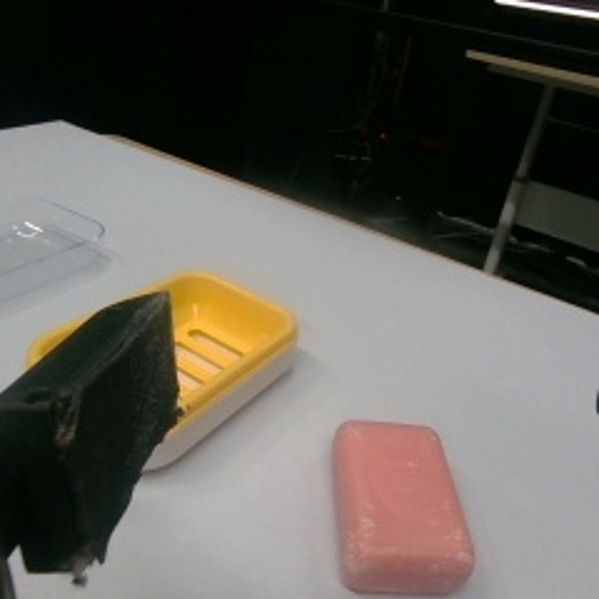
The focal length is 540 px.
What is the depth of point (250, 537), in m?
0.236
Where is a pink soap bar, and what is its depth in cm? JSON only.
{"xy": [405, 545], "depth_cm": 21.3}
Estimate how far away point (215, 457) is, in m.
0.271
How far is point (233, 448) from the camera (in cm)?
27.7
